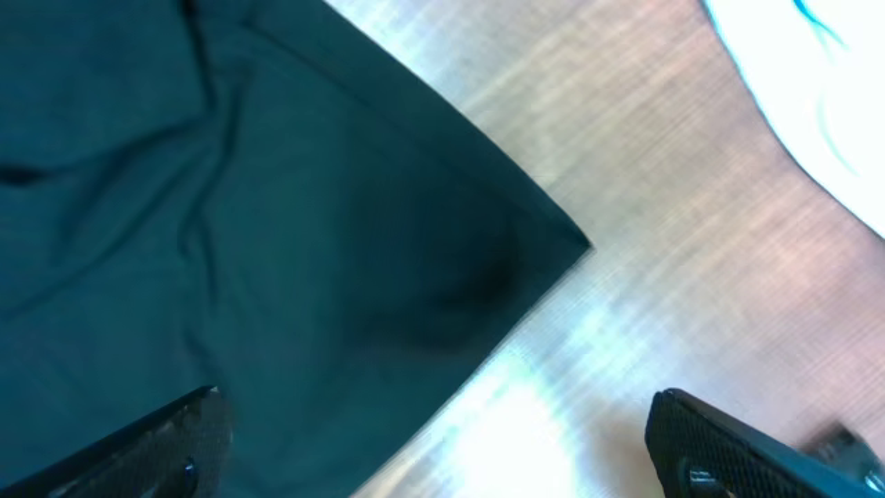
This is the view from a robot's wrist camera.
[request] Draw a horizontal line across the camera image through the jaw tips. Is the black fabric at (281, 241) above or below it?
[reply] above
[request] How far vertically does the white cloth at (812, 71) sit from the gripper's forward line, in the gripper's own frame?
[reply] 5.6 cm up
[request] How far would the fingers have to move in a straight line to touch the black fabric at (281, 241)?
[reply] 21.8 cm
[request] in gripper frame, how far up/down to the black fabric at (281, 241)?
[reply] 4.4 cm down
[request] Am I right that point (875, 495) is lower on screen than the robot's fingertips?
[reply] yes
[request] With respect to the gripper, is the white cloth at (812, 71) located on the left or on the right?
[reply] right
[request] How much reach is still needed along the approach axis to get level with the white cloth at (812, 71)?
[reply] 23.0 cm
